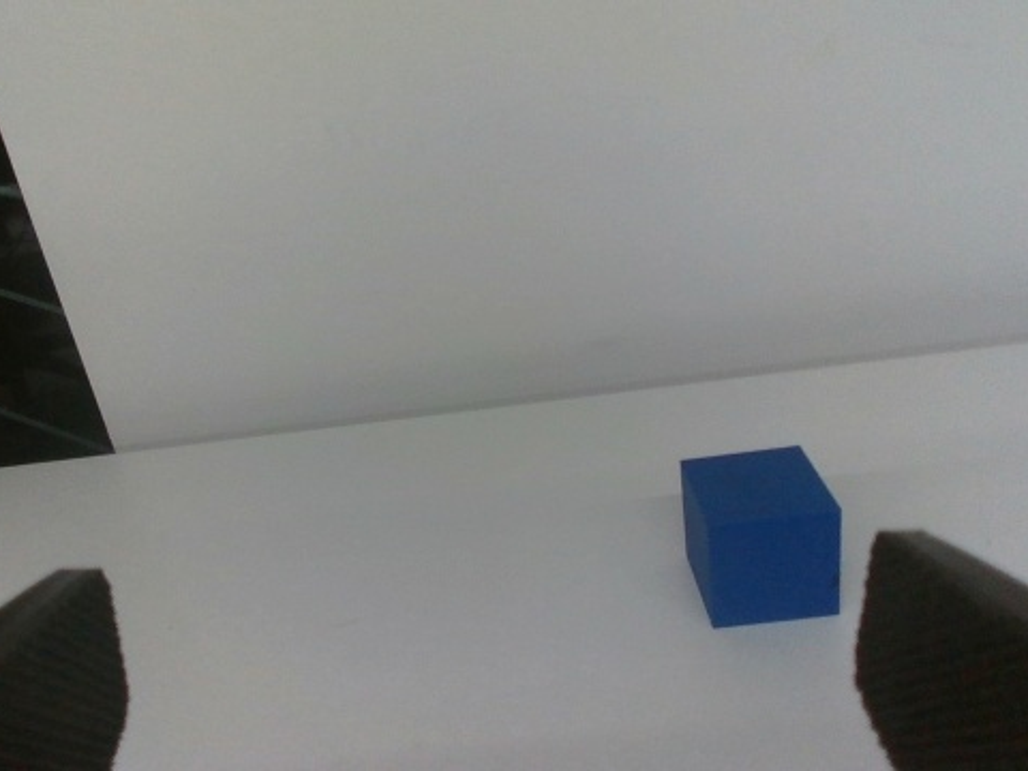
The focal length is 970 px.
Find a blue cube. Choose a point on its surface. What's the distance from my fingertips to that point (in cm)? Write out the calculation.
Where the fingertips would meet: at (481, 638), depth ≈ 11.9 cm
Blue cube: at (761, 538), depth ≈ 37.1 cm
Ahead = object depth - fingertip depth = 37.1 - 11.9 = 25.2 cm
Right of the fingertips ≈ 11.5 cm
Down from the fingertips ≈ 2.7 cm
Distance = √(ahead² + right² + down²) = √(25.2² + 11.5² + 2.7²) = 27.8 cm
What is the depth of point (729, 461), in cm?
40.6
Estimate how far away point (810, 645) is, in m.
0.376
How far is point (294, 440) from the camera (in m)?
0.597
